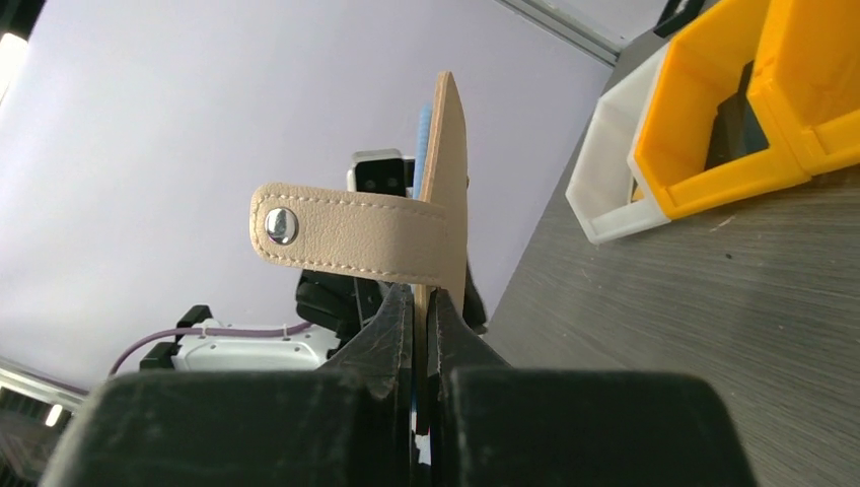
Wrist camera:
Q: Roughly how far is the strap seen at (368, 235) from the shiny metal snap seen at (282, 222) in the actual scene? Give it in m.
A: 0.022 meters
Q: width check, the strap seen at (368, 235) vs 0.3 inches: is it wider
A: yes
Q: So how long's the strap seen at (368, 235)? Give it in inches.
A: 1.9 inches
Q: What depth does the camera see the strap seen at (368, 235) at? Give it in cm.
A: 10.5 centimeters
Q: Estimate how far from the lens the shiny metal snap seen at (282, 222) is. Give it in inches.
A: 4.2 inches
